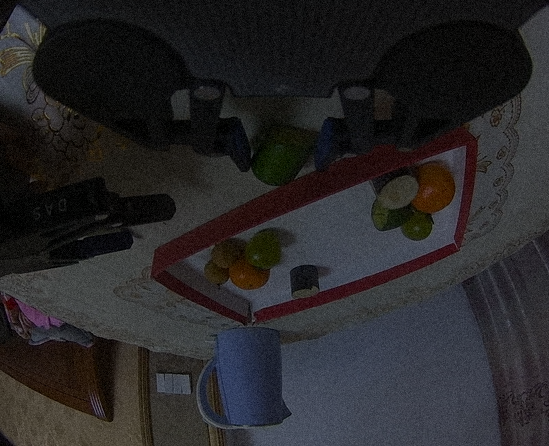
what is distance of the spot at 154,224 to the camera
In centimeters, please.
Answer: Approximately 21.7 centimetres.
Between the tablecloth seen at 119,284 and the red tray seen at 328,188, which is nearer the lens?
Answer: The red tray.
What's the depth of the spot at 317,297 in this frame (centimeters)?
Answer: Approximately 32.6 centimetres.
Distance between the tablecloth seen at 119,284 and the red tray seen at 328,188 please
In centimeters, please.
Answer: Approximately 31.5 centimetres.
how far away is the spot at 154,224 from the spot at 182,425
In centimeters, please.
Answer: Approximately 99.6 centimetres.
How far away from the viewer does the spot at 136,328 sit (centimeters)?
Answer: Approximately 48.1 centimetres.
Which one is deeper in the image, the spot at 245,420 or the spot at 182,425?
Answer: The spot at 182,425.
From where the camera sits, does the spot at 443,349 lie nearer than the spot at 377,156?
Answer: Nope.
